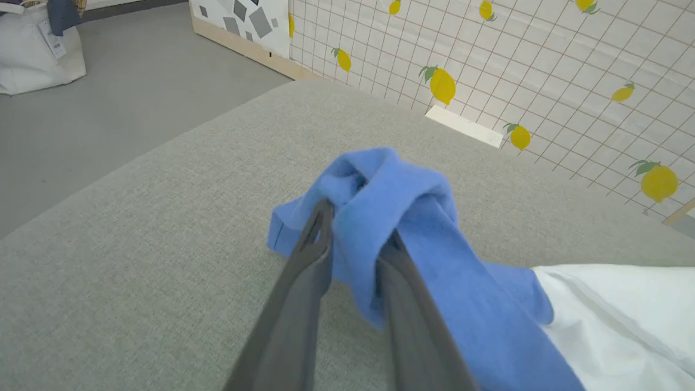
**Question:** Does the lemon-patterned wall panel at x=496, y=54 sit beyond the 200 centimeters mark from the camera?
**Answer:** Nope.

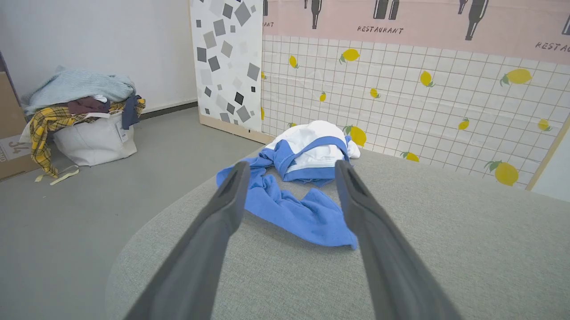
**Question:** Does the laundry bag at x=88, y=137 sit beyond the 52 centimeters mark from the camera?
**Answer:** Yep.

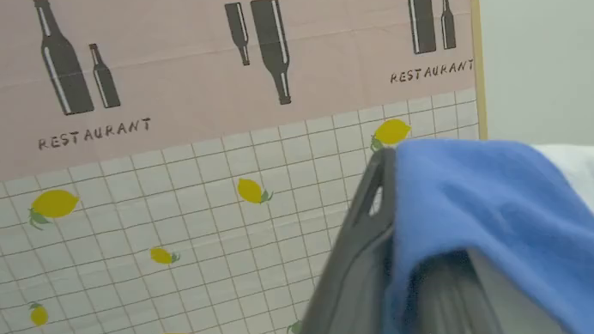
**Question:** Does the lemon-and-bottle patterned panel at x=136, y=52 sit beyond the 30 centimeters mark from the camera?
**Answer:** Yep.

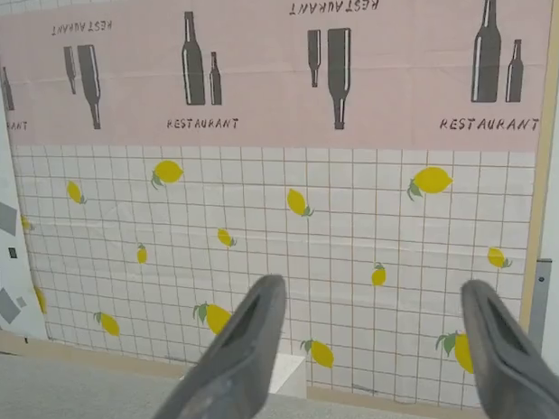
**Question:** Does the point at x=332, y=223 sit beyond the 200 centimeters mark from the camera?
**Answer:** Nope.

